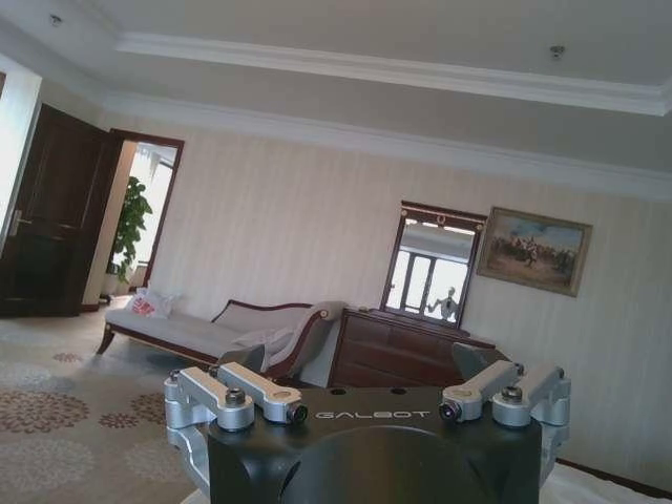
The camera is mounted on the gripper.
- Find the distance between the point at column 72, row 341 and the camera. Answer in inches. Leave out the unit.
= 133.6
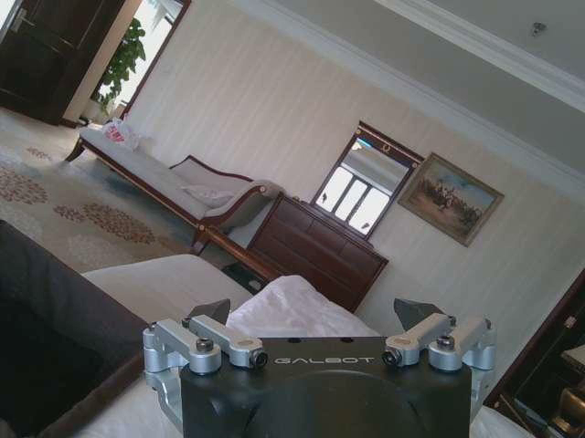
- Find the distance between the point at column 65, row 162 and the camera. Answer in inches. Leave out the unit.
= 127.0
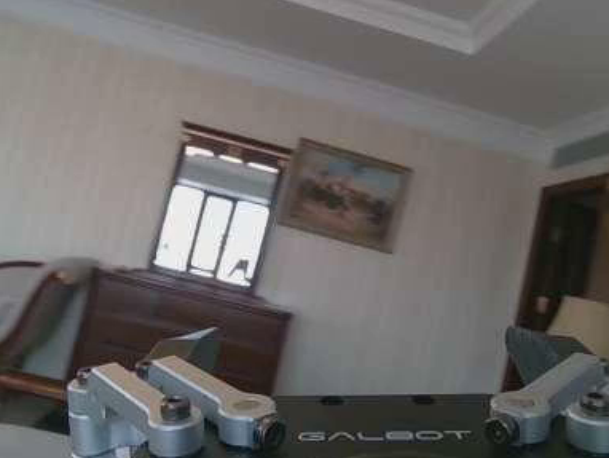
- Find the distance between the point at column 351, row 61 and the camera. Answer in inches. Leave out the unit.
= 150.4
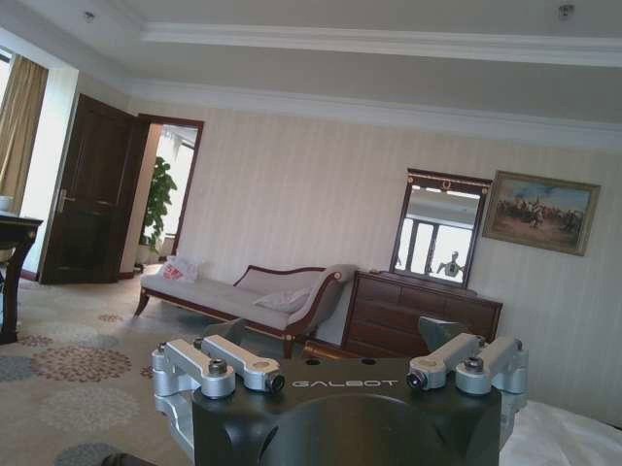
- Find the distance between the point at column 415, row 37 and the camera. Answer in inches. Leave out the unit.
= 100.7
